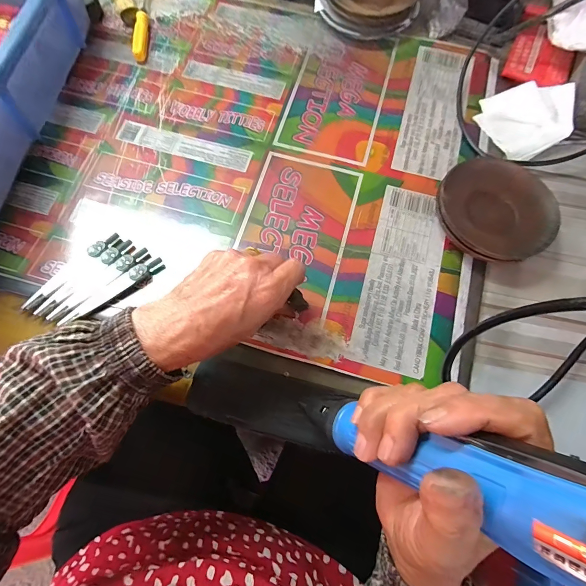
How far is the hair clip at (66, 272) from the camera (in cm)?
31.7
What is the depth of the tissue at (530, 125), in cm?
37.7
